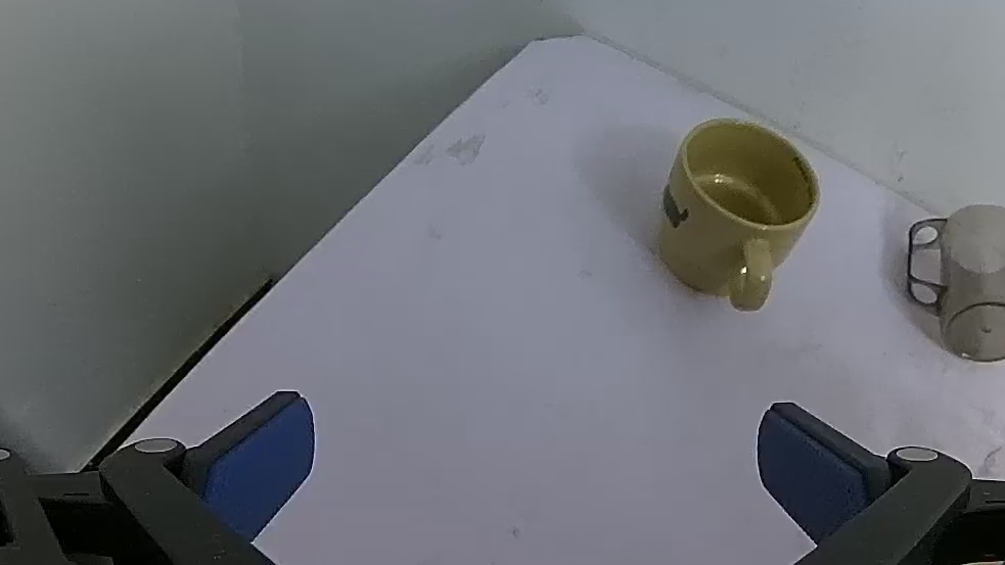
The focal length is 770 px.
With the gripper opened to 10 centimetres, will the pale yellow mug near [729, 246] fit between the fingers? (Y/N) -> Y
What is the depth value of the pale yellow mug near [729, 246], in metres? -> about 0.418 metres
